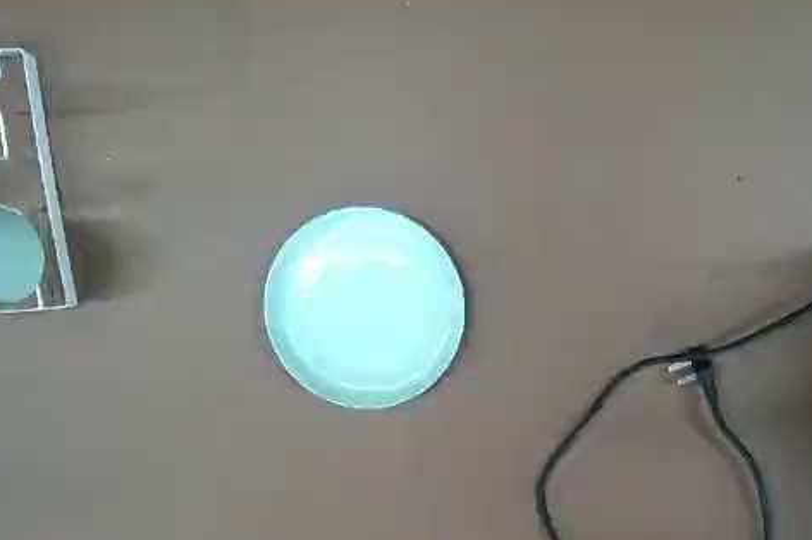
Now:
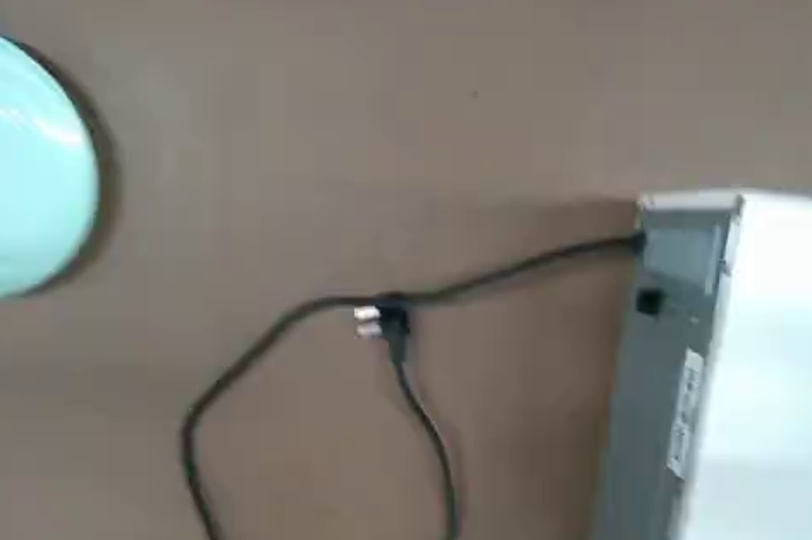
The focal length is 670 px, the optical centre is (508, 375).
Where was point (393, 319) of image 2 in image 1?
[705, 367]
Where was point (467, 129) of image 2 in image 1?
[738, 206]
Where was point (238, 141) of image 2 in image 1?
[560, 251]
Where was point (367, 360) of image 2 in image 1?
[673, 402]
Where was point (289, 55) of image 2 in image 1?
[593, 178]
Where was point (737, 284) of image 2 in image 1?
out of view
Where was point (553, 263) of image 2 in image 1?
out of view
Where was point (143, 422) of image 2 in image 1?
[506, 486]
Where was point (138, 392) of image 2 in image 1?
[500, 463]
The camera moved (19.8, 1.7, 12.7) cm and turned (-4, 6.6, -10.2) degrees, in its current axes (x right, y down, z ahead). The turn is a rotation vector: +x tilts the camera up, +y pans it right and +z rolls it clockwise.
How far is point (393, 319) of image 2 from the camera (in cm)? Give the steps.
Match in image 1: (705, 367)
Lens distortion: small
Without the rotation = (705, 367) rotated by (4, -6.6, 10.2) degrees = (627, 349)
Parallax in x = 627 - 393 = 234 px
Pixels from centre = 627 - 508 = 119 px
Depth = (focal length * move right - pixels from centre * move ahead) / parallax = (670 * 19.8 - 119 * 12.7) / 234 = (13266 - 1511.3) / 234 = 11754.7 / 234 = 50.2 cm
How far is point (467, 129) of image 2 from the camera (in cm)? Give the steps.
Match in image 1: (738, 206)
Lens distortion: small
Without the rotation = (738, 206) rotated by (4, -6.6, 10.2) degrees = (688, 199)
Parallax in x = 688 - 467 = 221 px
Pixels from centre = 688 - 508 = 180 px
Depth = (focal length * move right - pixels from centre * move ahead) / parallax = (670 * 19.8 - 180 * 12.7) / 221 = (13266 - 2286) / 221 = 10980 / 221 = 49.7 cm
